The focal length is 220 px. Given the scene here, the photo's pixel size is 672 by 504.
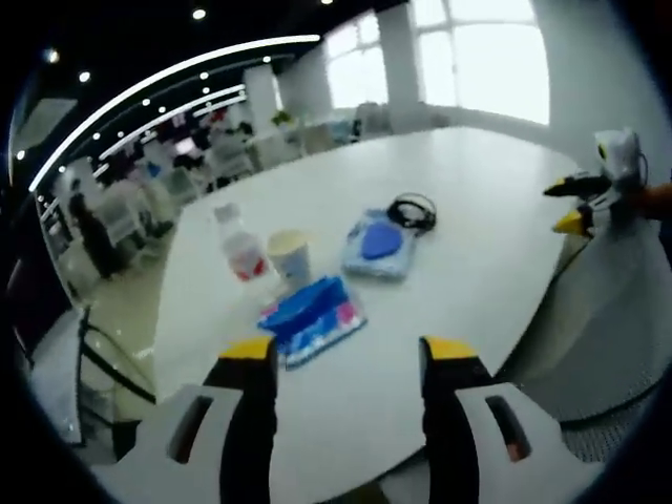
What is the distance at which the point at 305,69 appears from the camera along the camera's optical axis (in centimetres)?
390.3

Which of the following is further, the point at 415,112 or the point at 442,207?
the point at 415,112

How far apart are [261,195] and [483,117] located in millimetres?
2487

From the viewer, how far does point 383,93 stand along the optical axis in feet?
9.451

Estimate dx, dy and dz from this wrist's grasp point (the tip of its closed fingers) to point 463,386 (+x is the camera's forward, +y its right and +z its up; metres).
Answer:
(-0.063, 0.046, -0.001)

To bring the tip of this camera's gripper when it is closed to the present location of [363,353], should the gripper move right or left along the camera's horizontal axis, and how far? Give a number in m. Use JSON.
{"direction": "right", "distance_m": 0.025}

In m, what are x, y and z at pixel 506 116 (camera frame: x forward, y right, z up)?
(1.580, 1.697, 1.385)

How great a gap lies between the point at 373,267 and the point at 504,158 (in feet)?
3.308

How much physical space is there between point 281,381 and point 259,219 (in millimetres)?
466

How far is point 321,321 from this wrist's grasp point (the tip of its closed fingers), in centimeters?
17.2

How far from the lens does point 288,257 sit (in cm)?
31.7

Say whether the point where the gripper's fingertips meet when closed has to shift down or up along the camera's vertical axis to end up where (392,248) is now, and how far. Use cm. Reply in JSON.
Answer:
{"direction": "up", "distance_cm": 4.9}

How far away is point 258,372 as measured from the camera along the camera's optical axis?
0.245 feet

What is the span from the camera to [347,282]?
14.15 inches

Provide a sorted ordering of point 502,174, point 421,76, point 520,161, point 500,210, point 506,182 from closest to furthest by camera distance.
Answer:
point 500,210, point 506,182, point 502,174, point 520,161, point 421,76

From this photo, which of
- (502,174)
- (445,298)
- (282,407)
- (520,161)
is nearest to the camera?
(282,407)

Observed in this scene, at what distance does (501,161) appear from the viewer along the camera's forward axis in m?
0.795

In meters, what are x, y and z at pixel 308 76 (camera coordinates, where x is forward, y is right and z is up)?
(3.934, -0.853, 3.902)

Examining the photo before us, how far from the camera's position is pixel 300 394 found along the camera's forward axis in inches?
8.57

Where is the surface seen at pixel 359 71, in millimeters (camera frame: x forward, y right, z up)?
(2956, 240, 3012)

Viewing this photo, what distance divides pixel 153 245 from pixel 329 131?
300.7cm

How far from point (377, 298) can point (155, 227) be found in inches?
146.99

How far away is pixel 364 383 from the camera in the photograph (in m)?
0.222

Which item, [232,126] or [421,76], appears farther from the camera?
[232,126]

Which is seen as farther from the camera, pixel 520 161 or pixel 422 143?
pixel 422 143

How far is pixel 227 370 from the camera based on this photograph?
0.073 meters

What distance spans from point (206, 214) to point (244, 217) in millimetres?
240
